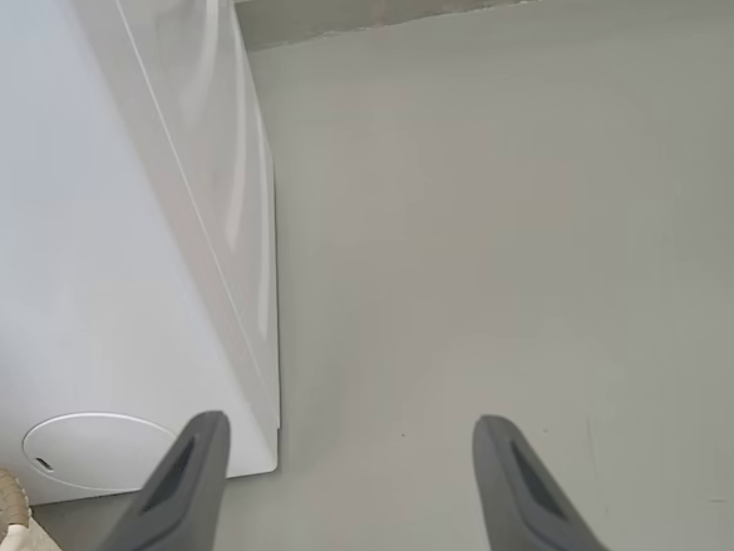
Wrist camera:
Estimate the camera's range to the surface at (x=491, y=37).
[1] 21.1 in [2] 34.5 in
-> 2
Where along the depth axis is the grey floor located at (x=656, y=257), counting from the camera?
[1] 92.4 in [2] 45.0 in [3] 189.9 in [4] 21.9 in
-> 4
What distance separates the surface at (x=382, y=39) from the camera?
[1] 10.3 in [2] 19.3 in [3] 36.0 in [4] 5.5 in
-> 3
